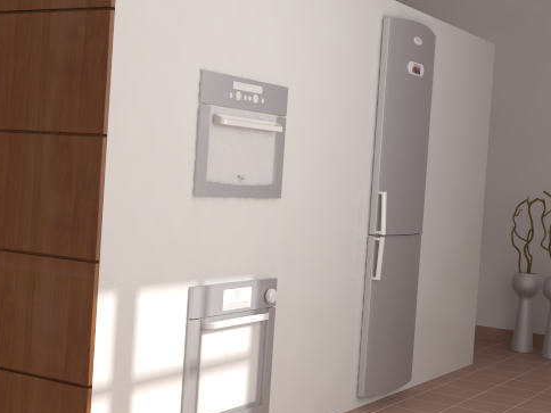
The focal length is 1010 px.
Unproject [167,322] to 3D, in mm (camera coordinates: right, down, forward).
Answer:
(-378, 407, 3531)

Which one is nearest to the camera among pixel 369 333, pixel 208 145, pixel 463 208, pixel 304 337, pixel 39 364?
pixel 39 364

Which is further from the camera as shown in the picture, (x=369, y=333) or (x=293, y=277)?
(x=369, y=333)

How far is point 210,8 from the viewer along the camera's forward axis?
3612 mm

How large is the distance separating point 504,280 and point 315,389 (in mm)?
3166

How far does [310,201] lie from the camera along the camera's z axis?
14.3 ft

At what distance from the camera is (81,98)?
3.21 m

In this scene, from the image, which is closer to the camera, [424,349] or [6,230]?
[6,230]

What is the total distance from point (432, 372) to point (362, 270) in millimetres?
1196

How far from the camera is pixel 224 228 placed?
3.80 m

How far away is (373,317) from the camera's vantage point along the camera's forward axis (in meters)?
4.93

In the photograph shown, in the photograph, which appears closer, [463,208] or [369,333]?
[369,333]

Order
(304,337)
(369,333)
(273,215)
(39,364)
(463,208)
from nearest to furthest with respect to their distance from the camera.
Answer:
1. (39,364)
2. (273,215)
3. (304,337)
4. (369,333)
5. (463,208)

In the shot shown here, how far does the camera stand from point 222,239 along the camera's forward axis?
3796 mm

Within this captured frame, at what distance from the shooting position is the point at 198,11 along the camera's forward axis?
11.7 feet

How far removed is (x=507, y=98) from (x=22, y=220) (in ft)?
15.7

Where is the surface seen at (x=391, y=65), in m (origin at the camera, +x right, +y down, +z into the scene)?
(0.56, -0.68, 4.88)

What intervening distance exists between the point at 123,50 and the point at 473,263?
358 cm

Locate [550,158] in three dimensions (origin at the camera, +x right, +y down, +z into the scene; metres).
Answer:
(1.93, -0.34, 7.18)

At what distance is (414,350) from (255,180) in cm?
200

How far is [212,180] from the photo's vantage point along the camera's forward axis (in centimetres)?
369

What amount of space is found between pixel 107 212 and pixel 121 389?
1.98ft

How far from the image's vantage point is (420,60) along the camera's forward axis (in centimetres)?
513
